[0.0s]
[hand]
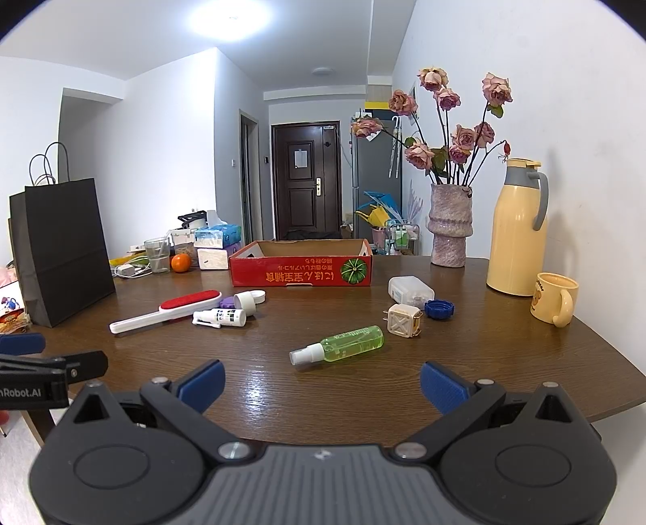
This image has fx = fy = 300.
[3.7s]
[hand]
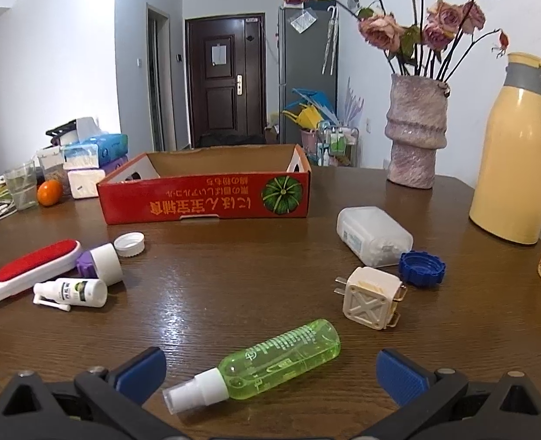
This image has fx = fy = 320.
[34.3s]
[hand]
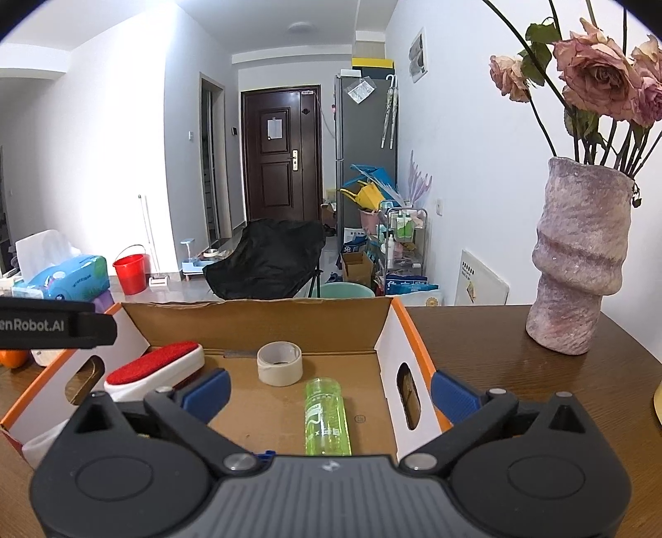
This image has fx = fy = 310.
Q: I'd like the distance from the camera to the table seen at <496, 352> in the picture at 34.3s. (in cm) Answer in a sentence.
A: Seen from the camera, the table seen at <496, 352> in the picture at 34.3s lies at a depth of 33.7 centimetres.
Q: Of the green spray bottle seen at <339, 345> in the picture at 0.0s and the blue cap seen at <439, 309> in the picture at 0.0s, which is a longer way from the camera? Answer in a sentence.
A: Comparing how far the green spray bottle seen at <339, 345> in the picture at 0.0s and the blue cap seen at <439, 309> in the picture at 0.0s are from the camera, the farther is the blue cap.
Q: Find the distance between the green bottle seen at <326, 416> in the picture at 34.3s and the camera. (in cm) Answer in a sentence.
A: Seen from the camera, the green bottle seen at <326, 416> in the picture at 34.3s lies at a depth of 22.0 centimetres.
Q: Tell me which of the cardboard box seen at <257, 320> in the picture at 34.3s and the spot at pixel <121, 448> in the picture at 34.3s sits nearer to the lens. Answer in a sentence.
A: Checking the cardboard box seen at <257, 320> in the picture at 34.3s against the spot at pixel <121, 448> in the picture at 34.3s, the one with less depth is the spot at pixel <121, 448> in the picture at 34.3s.
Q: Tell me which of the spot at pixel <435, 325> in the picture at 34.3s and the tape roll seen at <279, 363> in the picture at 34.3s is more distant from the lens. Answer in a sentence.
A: Looking at the spot at pixel <435, 325> in the picture at 34.3s and the tape roll seen at <279, 363> in the picture at 34.3s, the one further back is the spot at pixel <435, 325> in the picture at 34.3s.
